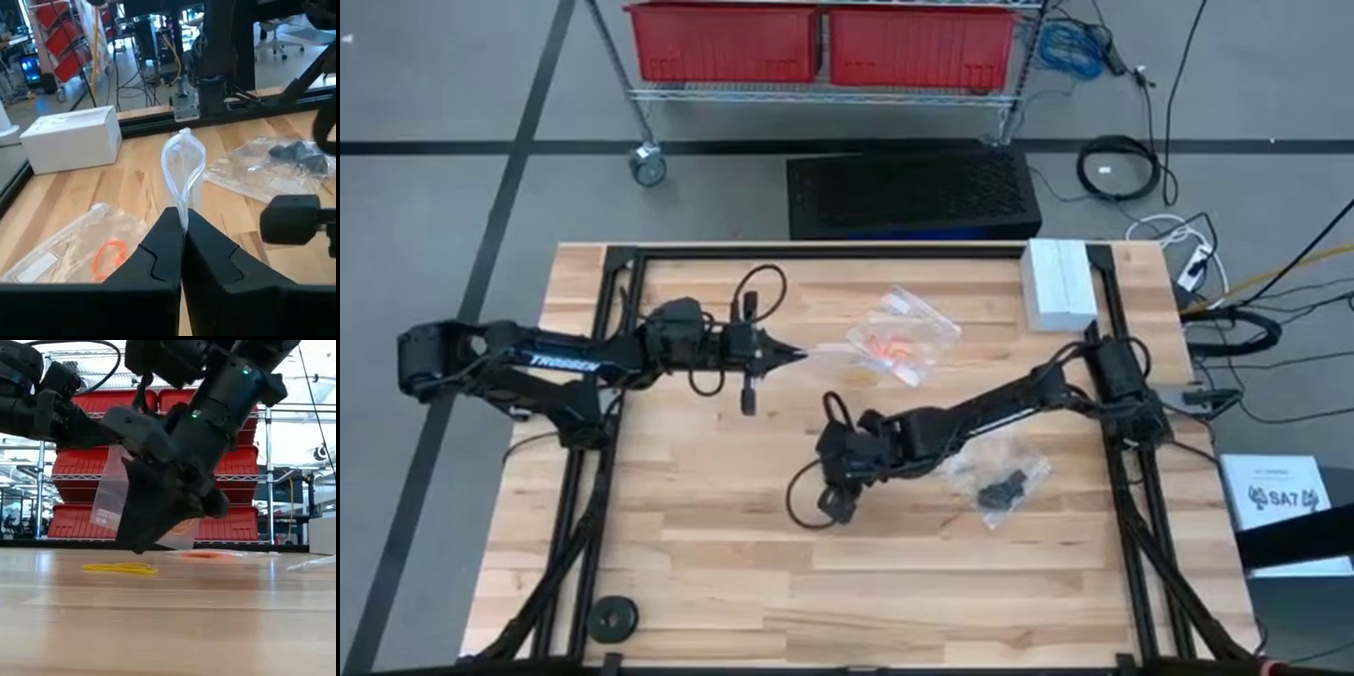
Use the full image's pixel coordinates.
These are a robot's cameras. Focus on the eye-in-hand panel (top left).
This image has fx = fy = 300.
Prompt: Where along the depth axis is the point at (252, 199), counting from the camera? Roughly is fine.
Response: 40 centimetres

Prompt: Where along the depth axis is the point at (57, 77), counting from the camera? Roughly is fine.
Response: 359 centimetres

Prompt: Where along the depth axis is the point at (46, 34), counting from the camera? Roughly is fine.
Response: 338 centimetres

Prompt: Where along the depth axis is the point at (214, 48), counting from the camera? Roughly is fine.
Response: 57 centimetres

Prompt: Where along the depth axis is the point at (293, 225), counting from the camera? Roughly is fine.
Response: 22 centimetres

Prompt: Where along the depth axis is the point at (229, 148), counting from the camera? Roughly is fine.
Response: 53 centimetres

